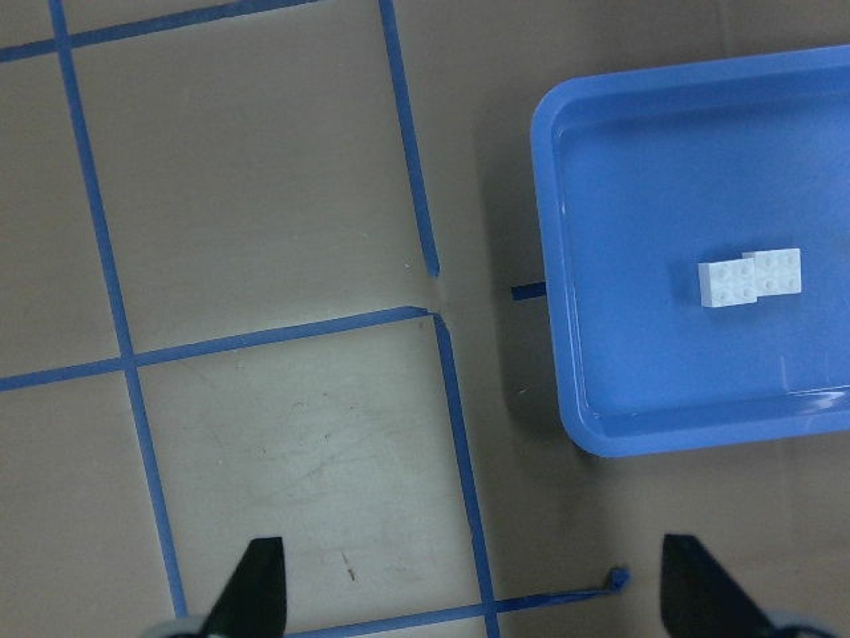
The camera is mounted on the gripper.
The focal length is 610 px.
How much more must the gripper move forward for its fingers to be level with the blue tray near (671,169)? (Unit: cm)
31 centimeters
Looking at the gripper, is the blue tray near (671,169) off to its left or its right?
Right
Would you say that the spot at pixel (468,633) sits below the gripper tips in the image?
Yes
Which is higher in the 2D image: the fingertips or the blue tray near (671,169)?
The blue tray near (671,169)
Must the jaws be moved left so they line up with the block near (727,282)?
No
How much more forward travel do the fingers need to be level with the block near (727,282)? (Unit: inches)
11 inches
